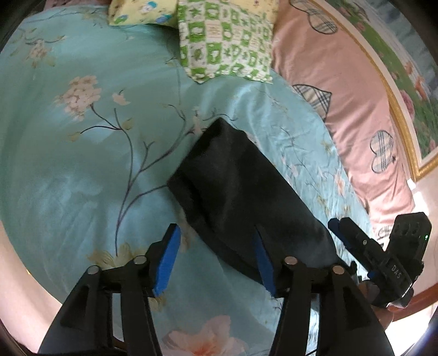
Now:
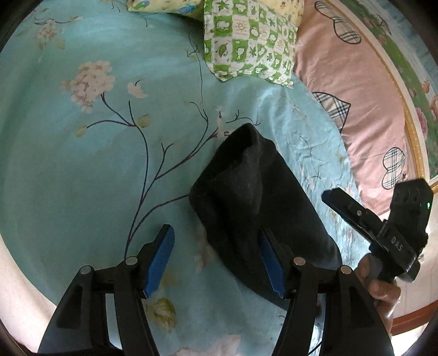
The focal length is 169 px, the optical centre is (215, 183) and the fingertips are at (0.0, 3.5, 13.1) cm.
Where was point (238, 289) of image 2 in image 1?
[221, 267]
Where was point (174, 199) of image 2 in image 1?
[156, 188]
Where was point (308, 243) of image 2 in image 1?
[294, 226]
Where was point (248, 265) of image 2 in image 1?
[228, 244]
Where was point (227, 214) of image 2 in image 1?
[203, 197]
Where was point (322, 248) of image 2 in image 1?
[309, 231]
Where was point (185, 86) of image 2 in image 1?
[164, 91]
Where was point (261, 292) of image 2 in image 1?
[246, 272]
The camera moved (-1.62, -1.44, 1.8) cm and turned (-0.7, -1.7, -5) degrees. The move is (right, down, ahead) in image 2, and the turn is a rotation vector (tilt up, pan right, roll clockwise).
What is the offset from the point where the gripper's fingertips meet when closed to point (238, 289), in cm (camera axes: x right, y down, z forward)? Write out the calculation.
Match in image 1: (221, 267)
Lens distortion: too large to triangulate
Depth: about 13.1 cm
Right of the camera: about 2.1 cm
Down from the camera: about 9.5 cm
From the fingertips = (right, down, depth) - fingertips = (2.1, 9.5, 13.1) - (0.0, 3.5, 13.1) = (2.1, 6.0, 0.0) cm
Between the fingers? no
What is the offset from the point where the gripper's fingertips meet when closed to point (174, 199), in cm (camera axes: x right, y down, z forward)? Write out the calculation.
Match in image 1: (156, 188)
Lens distortion: small
With the camera's turn undone = (156, 188) rotated by (0.7, 1.7, 5) degrees = (161, 181)
Disparity in y = 181 - 199 = -18 px
Pixels from centre = 181 - 183 = -2 px
Depth = (focal length * move down - pixels from centre * move ahead) / disparity = (169 * (-1.44) - (-2) * 1.8) / (-18) = (-243.36 - (-3.6)) / (-18) = -239.76 / (-18) = 13.3 cm
Right of the camera = (x - centre x) * depth / focal length = (174 - 215) * 13.3 / 169 = -3.2 cm
Down from the camera = (y - centre y) * depth / focal length = (199 - 183) * 13.3 / 169 = 1.3 cm
From the fingertips = (right, down, depth) - fingertips = (-3.2, 1.3, 13.3) - (0.0, 3.5, 13.1) = (-3.2, -2.2, 0.2) cm
Between the fingers? no
